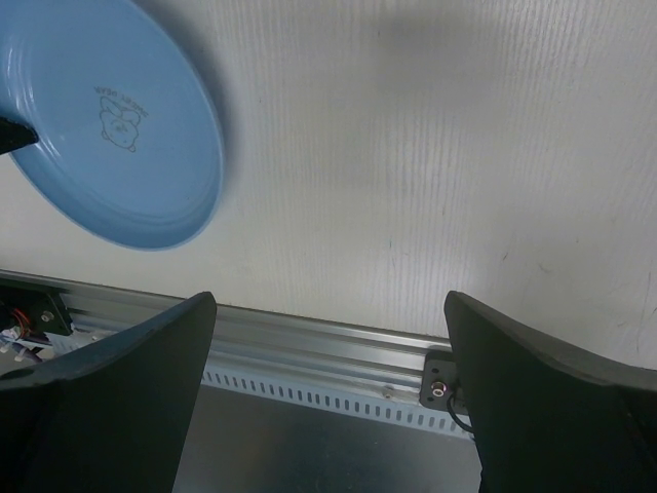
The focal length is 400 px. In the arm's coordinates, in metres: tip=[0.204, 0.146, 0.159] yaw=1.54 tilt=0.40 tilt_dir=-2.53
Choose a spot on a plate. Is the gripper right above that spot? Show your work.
Plate: pixel (126, 158)
Going straight down, the gripper lands at: (382, 163)
Gap right in the image ≈ -0.205 m
Gap up in the image ≈ -0.012 m
Image right, in the arm's axes = (cos(yaw), sin(yaw)) = (cos(1.54), sin(1.54)) = (0.031, 1.000)
Image up, in the arm's axes = (-sin(yaw), cos(yaw)) = (-1.000, 0.031)
Move = gap right × image right + gap up × image up = -0.205 × (0.031, 1.000) + (-0.012) × (-1.000, 0.031) = (0.006, -0.205) m
New position = tip + move = (0.204, 0.146) + (0.006, -0.205) = (0.210, -0.059) m
Distance to move = √(0.006² + (-0.205)²) = 0.205 m
Lined up (within 0.02 m)? 0.205 ≥ 0.02, so no
